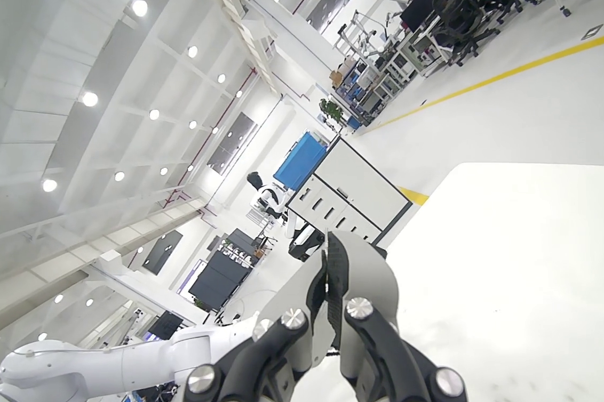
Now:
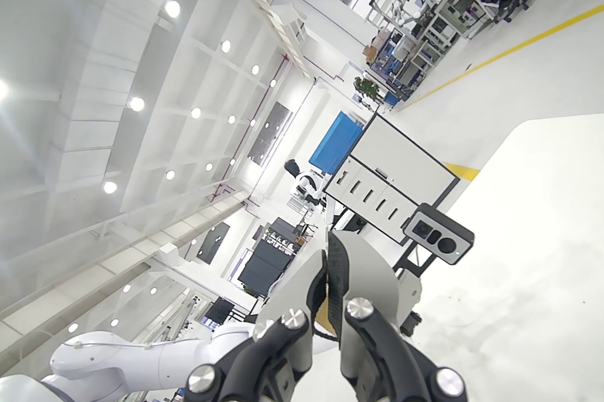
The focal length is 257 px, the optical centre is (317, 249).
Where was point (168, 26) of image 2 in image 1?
[133, 24]
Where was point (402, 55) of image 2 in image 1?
[365, 84]
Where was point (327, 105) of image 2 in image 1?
[292, 122]
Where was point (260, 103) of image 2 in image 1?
[224, 111]
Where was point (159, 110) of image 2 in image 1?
[113, 108]
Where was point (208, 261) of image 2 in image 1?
[155, 271]
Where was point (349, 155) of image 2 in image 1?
[312, 174]
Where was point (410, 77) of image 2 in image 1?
[371, 104]
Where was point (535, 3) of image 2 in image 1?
[484, 51]
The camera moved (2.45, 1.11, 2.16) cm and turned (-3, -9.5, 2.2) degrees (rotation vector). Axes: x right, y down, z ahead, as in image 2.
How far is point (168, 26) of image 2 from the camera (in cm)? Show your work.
In image 1: (133, 24)
Lens distortion: too large to triangulate
Depth by eye ≈ 315.8 cm
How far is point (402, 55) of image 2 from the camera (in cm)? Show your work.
In image 1: (365, 84)
Lens distortion: small
Corrected for the turn = (365, 84) rotated by (3, 9.5, -2.2) degrees = (406, 53)
Parallax in x = 406 − 402 = 4 px, too small to triangulate
Depth by eye ≈ 510.1 cm
